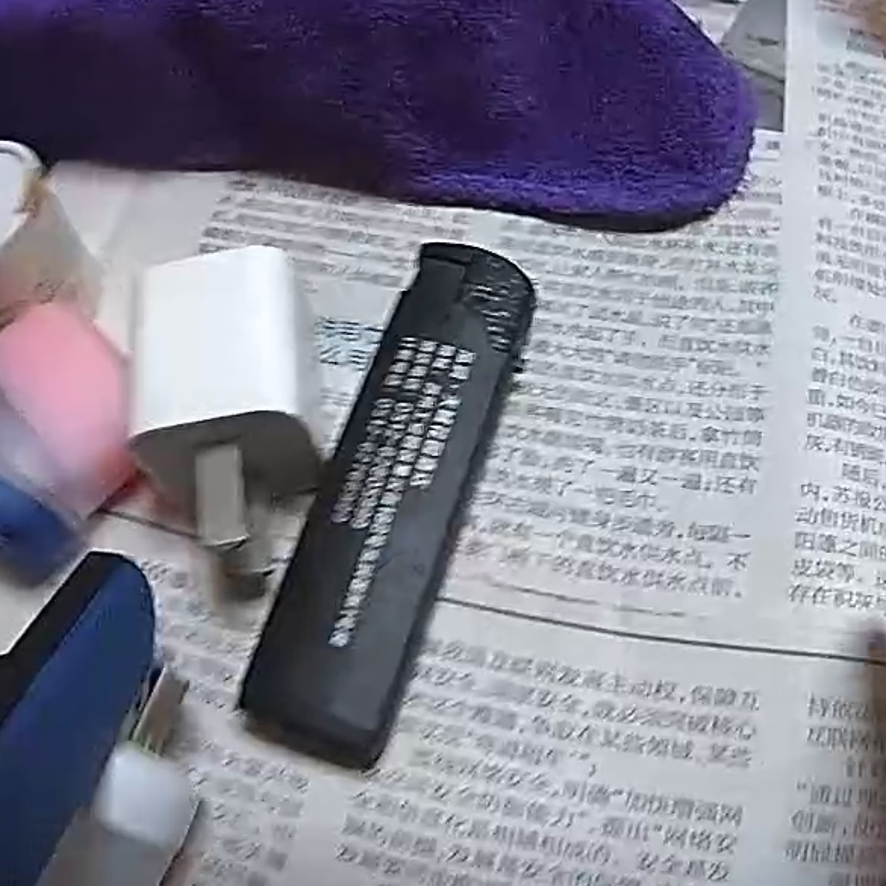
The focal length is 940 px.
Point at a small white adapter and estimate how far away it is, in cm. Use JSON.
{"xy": [124, 818], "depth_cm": 9.3}
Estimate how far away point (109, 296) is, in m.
0.16
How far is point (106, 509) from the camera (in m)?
0.14
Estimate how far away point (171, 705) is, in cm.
11.7
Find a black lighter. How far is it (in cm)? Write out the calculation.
Pixel: (391, 503)
Edges: (324, 476), (462, 527)
Apparent size = sqrt((462 - 324)**2 + (527 - 476)**2) = 147 px
Real size ~ 2.0 cm
Distance from the camera = focal length * real size / apparent size = 940 * 2.0 / 147 = 12.8 cm
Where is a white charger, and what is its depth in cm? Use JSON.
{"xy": [226, 374], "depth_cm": 12.0}
